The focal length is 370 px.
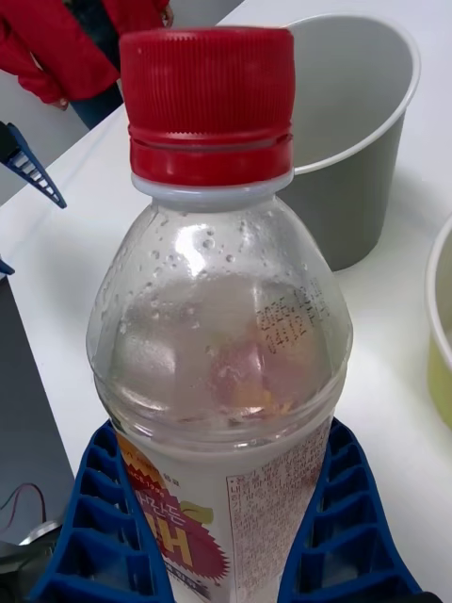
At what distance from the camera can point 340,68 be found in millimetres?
401

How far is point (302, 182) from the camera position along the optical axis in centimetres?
30.9

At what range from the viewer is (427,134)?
531 millimetres

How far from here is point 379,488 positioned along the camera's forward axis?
1.259 feet

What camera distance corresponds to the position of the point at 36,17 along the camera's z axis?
2.827 ft

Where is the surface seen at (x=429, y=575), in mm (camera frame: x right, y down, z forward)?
(194, 253, 342)

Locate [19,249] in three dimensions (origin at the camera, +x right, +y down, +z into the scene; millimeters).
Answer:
(-413, -112, 748)

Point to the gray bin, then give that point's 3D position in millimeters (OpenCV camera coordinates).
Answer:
(363, 170), at (121, -116, 316)

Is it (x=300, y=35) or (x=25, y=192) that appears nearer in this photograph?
(x=300, y=35)

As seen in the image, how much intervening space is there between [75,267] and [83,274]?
0.027 metres

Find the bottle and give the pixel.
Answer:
(222,320)

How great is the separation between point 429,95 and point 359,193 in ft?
1.159

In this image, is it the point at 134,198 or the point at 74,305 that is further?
the point at 134,198

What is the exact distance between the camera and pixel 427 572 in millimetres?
344

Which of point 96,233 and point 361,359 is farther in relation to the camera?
point 96,233

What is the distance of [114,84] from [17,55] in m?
0.249

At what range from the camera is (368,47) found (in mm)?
363

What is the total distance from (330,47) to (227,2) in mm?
1151

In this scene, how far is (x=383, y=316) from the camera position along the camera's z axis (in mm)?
455
